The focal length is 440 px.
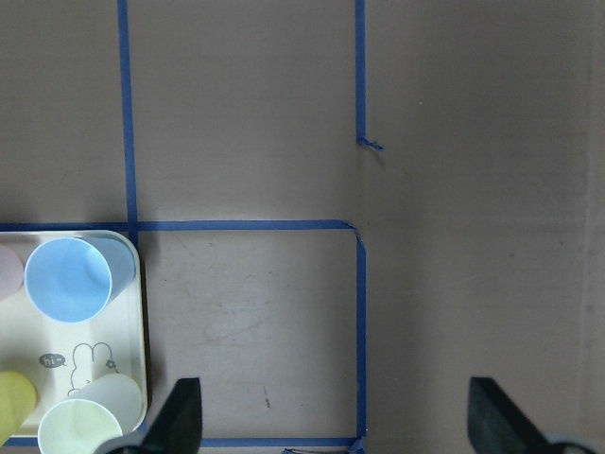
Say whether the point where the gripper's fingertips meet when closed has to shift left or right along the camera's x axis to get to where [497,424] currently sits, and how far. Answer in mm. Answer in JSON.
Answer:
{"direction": "right", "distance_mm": 42}

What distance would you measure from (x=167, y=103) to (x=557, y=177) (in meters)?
0.411

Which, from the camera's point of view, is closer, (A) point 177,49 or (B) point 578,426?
(A) point 177,49

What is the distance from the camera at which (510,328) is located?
47.1 centimetres

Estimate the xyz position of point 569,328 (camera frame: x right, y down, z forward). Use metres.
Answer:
(0.285, 0.108, 0.472)

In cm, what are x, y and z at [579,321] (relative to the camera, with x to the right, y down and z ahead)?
(29.6, 9.9, 47.1)

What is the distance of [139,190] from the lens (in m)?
0.457

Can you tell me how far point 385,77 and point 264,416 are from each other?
38.2 cm

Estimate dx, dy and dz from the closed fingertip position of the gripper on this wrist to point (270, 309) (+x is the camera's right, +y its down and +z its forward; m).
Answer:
(-0.049, 0.029, 0.308)

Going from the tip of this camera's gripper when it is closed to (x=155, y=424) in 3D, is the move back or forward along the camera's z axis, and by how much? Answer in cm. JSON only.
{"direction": "back", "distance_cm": 4.5}

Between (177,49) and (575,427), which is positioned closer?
(177,49)

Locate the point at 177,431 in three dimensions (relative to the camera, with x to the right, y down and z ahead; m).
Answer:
(-0.034, 0.054, 0.116)

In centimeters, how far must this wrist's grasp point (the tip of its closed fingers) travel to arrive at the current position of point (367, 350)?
32.5

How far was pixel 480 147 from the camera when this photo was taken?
0.454 meters

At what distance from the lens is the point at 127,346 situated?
47.0 cm

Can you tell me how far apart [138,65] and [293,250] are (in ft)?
0.807

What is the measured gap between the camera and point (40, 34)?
0.442 meters

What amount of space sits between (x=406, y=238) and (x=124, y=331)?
0.316 metres

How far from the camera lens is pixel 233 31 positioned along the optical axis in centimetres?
44.3

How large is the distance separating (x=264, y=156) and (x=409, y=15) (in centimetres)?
20.5

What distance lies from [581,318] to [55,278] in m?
0.540

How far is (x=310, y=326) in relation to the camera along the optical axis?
47.0 centimetres

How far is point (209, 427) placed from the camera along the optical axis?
0.479 metres

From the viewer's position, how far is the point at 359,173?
17.95 inches

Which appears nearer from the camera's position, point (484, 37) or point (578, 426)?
point (484, 37)
